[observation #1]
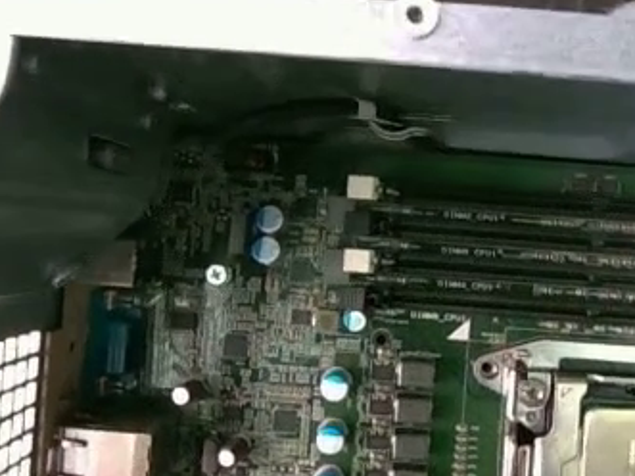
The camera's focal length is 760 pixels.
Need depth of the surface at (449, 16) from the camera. 76 millimeters
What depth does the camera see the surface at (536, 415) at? 218 millimeters
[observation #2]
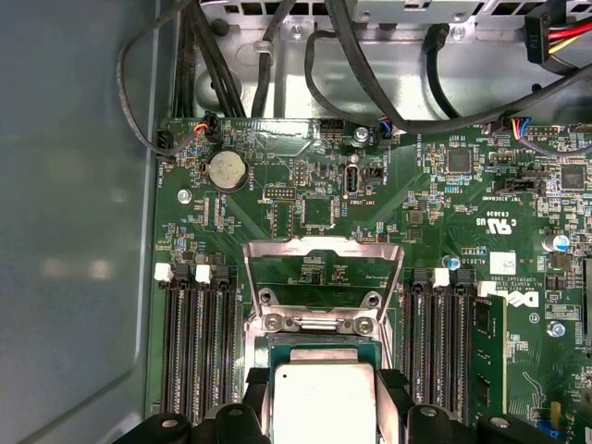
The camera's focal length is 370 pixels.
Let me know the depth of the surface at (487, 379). 165 millimeters
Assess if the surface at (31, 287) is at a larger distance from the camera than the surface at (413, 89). nope
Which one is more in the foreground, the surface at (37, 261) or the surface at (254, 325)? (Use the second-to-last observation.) the surface at (37, 261)
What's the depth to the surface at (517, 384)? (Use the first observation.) 217 millimeters
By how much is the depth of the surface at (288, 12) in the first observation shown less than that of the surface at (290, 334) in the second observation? 84 millimeters
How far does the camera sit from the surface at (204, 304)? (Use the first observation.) 230 millimeters
